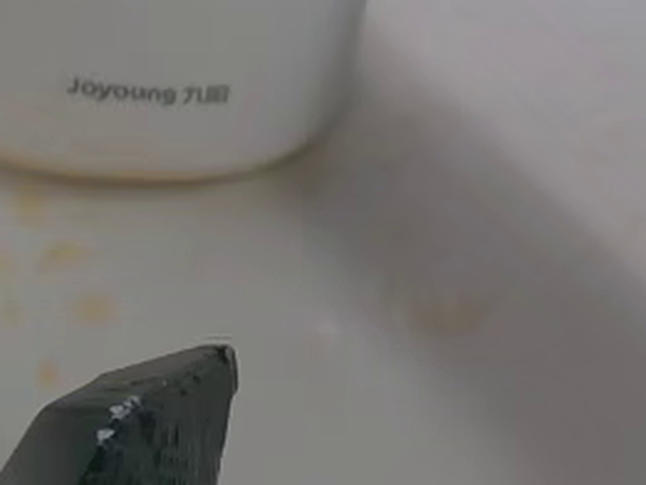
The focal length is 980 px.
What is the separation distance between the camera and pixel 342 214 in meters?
0.269

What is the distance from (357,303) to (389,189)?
4.8 cm

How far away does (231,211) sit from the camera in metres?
0.261

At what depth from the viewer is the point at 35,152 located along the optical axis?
0.251 metres

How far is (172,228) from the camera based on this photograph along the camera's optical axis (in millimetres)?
253

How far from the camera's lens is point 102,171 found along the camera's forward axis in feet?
0.836

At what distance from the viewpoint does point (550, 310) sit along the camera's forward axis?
25.9cm

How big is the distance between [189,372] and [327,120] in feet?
0.667

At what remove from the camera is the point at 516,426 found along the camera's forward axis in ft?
0.740

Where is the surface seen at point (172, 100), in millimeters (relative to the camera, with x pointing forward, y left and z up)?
(246, 35, 34)

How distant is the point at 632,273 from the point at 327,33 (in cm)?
11.0

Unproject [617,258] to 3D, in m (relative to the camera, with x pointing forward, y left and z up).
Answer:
(0.281, -0.087, -0.004)

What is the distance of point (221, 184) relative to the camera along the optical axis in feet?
0.880

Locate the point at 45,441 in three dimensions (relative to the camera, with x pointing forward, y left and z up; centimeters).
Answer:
(7.0, 1.9, -1.4)

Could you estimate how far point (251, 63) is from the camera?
0.814ft

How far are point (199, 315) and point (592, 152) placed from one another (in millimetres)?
153

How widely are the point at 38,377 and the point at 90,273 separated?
3.2cm
